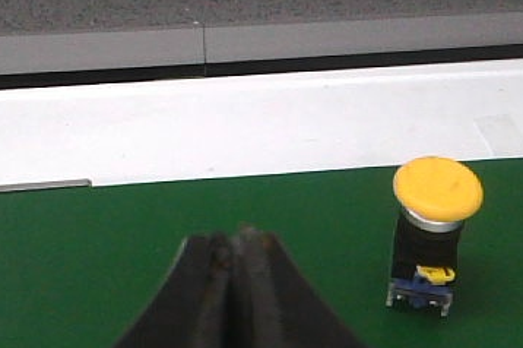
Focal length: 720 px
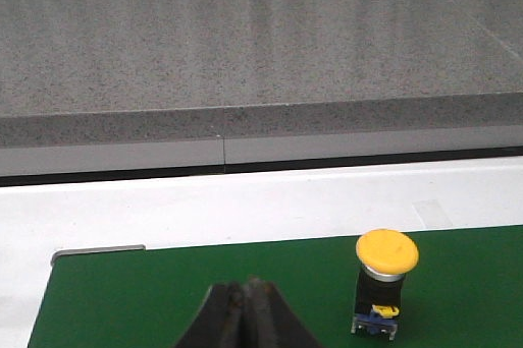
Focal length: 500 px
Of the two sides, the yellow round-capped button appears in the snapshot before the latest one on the right.
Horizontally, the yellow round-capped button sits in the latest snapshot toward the right.
